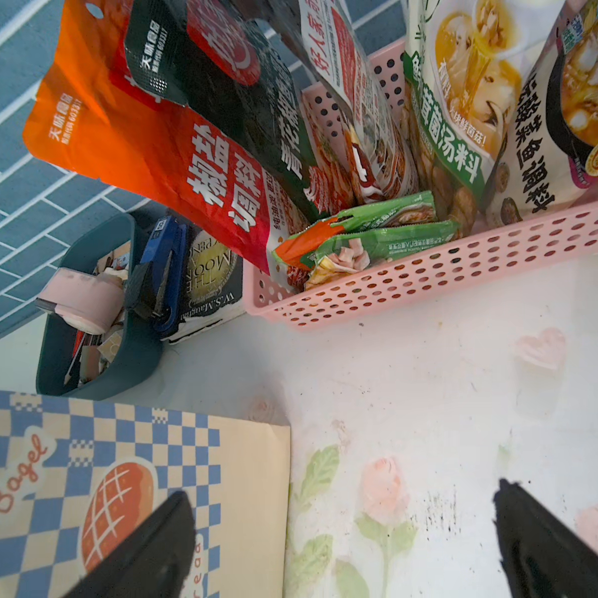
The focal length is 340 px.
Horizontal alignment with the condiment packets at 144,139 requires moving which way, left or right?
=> left
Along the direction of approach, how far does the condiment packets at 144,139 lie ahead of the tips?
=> 6.4 inches
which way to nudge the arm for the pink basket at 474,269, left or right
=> right
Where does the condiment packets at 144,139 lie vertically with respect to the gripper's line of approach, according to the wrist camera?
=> 3.3 inches up
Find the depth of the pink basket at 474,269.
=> 11.6 inches
